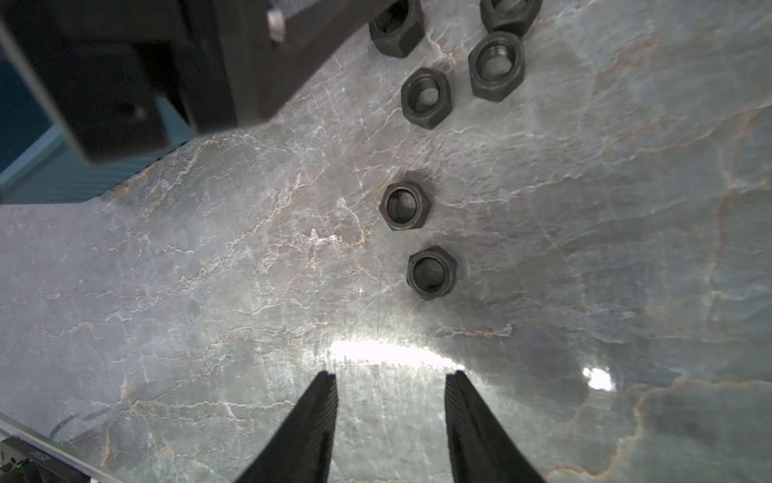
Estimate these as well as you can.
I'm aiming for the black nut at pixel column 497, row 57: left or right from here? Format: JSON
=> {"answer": "right"}
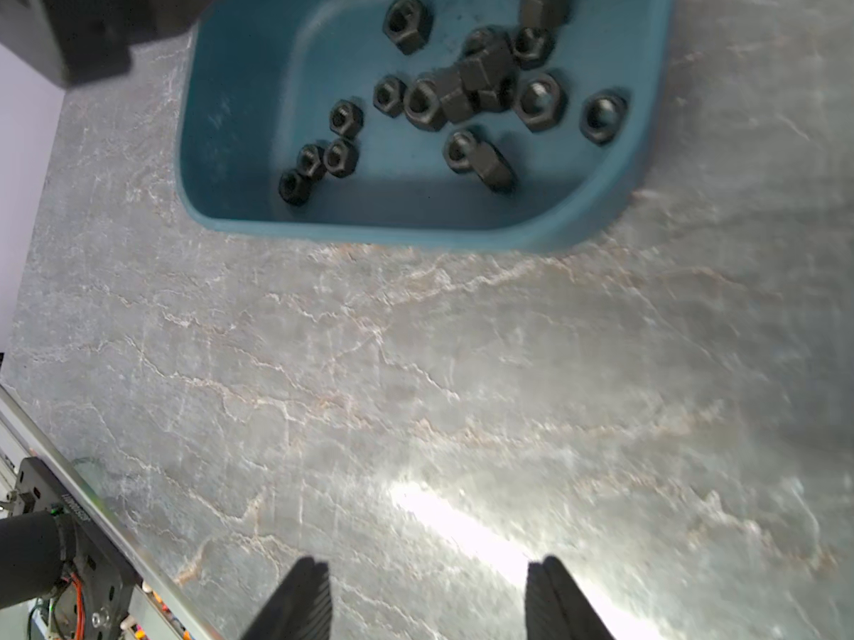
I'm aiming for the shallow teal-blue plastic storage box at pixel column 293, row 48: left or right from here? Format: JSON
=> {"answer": "left"}
